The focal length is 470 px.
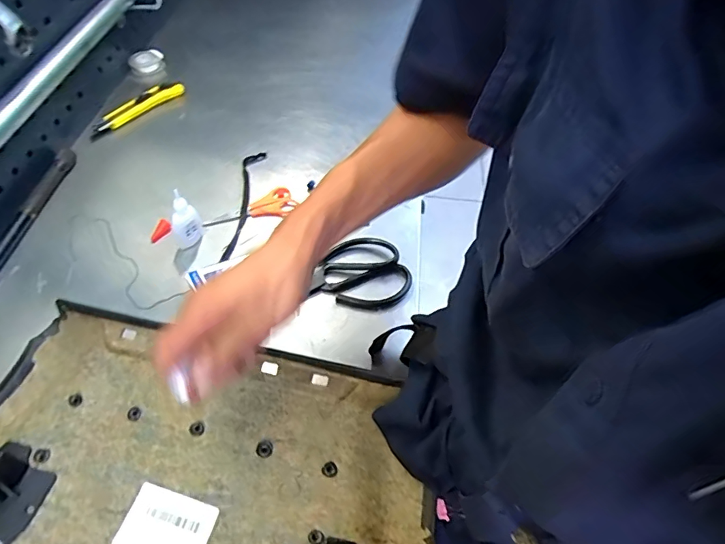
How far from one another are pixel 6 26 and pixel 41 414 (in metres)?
0.428

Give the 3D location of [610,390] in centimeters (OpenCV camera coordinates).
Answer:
(10.0, 4.8, 20.2)

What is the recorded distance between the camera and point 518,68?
0.272m

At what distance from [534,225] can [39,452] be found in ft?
1.395

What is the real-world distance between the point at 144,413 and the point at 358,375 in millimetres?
198

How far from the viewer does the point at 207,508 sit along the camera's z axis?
371 millimetres

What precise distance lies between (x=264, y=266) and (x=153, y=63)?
700 mm

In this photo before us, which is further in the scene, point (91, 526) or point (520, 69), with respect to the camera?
point (91, 526)

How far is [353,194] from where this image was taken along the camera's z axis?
0.363 meters

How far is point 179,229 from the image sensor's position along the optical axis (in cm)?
54.7

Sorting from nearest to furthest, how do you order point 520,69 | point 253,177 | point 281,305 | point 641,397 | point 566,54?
point 641,397
point 566,54
point 520,69
point 281,305
point 253,177

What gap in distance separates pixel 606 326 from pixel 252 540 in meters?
0.303

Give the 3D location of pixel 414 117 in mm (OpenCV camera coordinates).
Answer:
(40, -124, 383)

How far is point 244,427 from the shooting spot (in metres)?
0.408

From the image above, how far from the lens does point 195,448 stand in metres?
0.395

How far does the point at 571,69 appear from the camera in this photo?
214 millimetres

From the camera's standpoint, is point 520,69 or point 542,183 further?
point 520,69

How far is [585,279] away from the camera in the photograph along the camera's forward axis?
22.4 cm

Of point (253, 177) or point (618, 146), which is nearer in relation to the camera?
point (618, 146)

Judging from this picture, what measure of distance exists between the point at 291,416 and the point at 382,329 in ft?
0.577

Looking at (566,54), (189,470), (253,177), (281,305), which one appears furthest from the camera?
(253,177)

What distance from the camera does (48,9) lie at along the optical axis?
0.589 meters

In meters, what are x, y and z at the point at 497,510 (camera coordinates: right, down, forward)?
(0.096, 0.172, 0.351)
